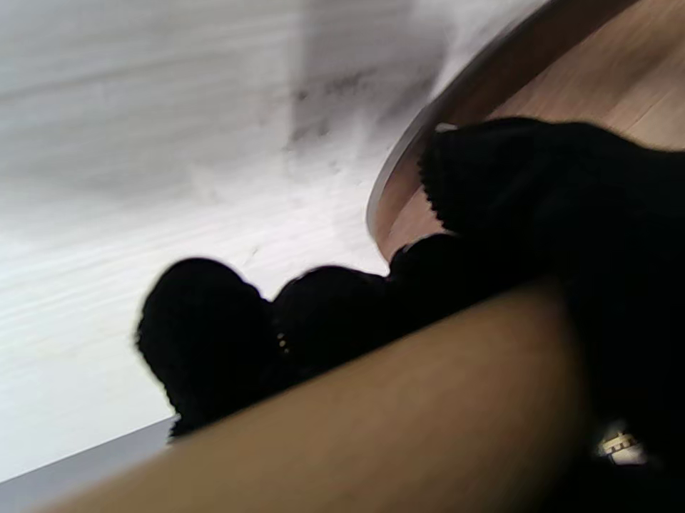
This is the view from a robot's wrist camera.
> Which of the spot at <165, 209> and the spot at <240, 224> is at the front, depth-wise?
spot at <165, 209>
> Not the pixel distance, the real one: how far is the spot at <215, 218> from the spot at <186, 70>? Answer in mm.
53
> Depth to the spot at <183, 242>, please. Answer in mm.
133
